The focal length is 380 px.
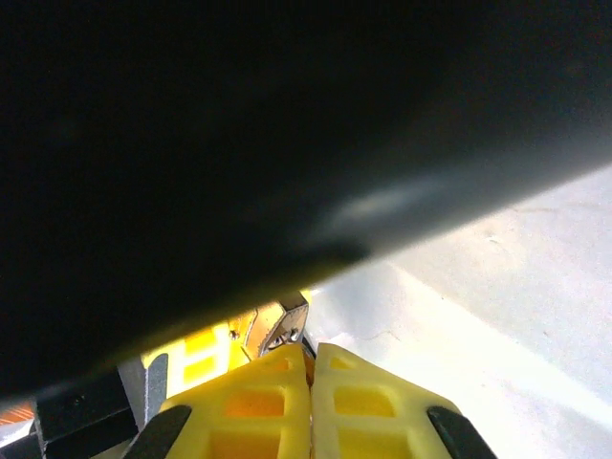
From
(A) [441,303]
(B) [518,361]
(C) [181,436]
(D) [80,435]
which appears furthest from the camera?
(D) [80,435]

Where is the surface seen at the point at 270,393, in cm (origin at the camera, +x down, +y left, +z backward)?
(3.1, 0.6, -7.1)

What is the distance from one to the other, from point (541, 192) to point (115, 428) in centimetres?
15.0

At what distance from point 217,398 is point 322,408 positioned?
0.062 feet

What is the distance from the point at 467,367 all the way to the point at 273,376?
61 millimetres

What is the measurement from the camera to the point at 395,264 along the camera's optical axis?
0.125 metres

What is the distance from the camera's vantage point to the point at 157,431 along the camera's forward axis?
0.185 ft

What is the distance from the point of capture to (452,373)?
4.49 inches

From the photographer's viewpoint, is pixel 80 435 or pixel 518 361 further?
pixel 80 435

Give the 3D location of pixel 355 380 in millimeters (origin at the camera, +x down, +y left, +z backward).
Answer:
(29, -10, -73)

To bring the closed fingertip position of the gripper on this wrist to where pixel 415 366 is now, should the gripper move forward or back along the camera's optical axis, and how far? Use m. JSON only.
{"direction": "forward", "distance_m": 0.047}

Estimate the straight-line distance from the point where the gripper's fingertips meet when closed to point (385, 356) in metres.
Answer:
0.088

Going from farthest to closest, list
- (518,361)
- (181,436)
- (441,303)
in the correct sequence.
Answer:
(441,303) → (518,361) → (181,436)

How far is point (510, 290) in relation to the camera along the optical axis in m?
0.077

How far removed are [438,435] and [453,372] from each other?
2.51 inches

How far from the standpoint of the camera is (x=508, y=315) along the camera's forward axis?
80 millimetres

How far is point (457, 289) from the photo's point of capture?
0.095 m

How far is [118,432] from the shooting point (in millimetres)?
134

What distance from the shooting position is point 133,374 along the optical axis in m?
0.106

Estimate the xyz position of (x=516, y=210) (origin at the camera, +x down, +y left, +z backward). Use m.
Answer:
(-0.003, -0.039, -0.068)

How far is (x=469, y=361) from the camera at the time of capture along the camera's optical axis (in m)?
0.103

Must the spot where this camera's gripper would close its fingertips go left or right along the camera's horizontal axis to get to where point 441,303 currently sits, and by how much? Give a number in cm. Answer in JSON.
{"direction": "right", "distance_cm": 3.7}

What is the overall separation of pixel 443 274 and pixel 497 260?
23mm

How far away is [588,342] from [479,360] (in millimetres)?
37

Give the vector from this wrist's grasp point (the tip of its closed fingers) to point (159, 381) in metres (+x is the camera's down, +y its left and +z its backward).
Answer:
(0.007, 0.040, -0.006)

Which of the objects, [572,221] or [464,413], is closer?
[572,221]
